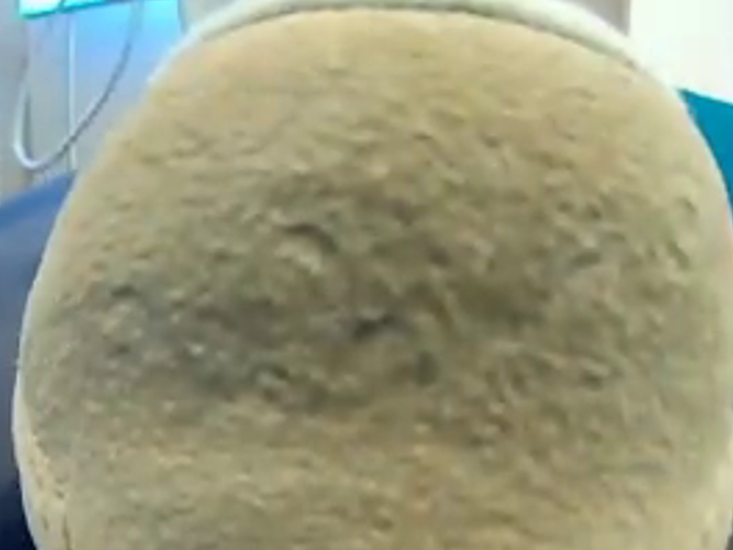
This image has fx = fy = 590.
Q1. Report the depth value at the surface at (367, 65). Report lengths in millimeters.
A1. Its depth is about 44 mm.

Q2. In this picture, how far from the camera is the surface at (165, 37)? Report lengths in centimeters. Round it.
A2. Estimated at 176 cm.

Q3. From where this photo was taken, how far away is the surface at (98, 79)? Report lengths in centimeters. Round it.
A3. Roughly 177 cm.

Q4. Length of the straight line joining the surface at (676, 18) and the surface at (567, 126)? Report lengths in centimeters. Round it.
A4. It comes to 197 cm.

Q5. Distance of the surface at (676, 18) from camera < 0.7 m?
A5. no

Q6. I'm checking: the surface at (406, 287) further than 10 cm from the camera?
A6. no

